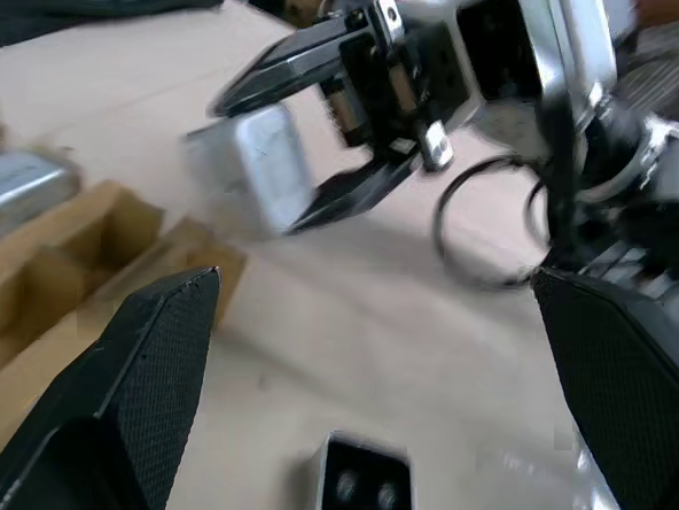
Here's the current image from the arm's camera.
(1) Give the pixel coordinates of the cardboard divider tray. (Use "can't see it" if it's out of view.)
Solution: (70, 283)
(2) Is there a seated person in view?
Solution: No.
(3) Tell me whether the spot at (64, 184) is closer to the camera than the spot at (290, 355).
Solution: Yes.
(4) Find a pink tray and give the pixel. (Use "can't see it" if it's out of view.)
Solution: can't see it
